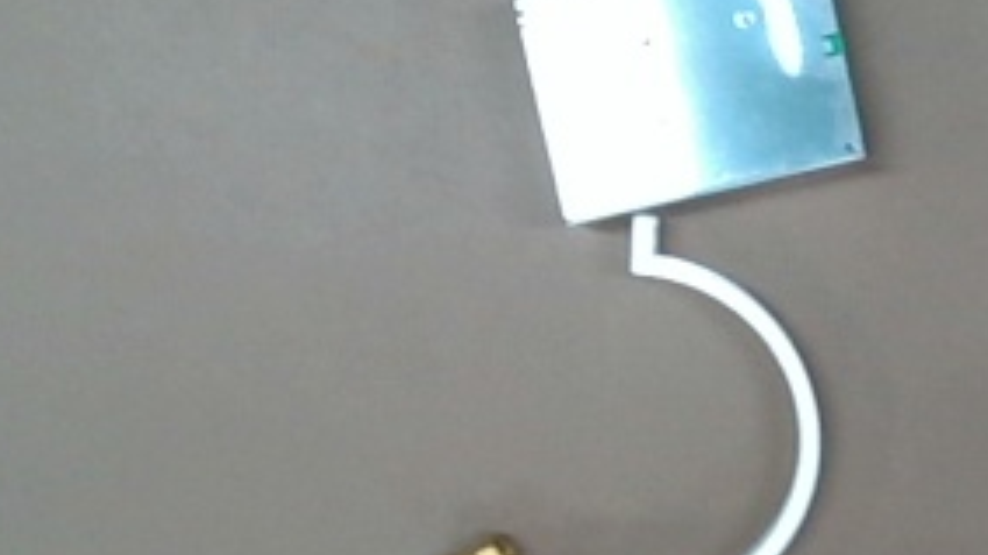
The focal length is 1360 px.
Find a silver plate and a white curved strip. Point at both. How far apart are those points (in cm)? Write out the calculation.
Silver plate: at (692, 78), depth ≈ 57.2 cm
White curved strip: at (647, 263), depth ≈ 60.0 cm
Difference across the image ≈ 7.8 cm
Depth difference = 60.0 - 57.2 = 2.8 cm
Total distance = √(difference across the image² + depth difference²) = √(7.8² + 2.8²) = 8.3 cm
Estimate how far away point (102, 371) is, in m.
0.643
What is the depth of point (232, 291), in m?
0.634
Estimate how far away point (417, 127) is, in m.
0.619
